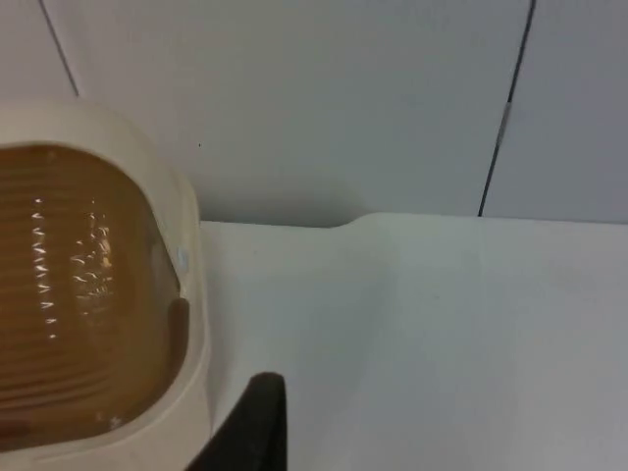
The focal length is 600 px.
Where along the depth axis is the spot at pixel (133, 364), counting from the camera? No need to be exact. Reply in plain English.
Maybe 0.34 m.
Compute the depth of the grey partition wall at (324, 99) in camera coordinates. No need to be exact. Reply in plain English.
Depth: 0.54 m.
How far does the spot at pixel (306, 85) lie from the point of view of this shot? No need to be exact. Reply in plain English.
About 0.53 m.
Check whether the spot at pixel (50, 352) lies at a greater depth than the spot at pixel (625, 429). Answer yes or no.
No
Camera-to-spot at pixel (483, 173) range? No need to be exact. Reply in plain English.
0.59 m or so.
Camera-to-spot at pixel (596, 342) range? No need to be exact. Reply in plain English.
Somewhere near 0.52 m.
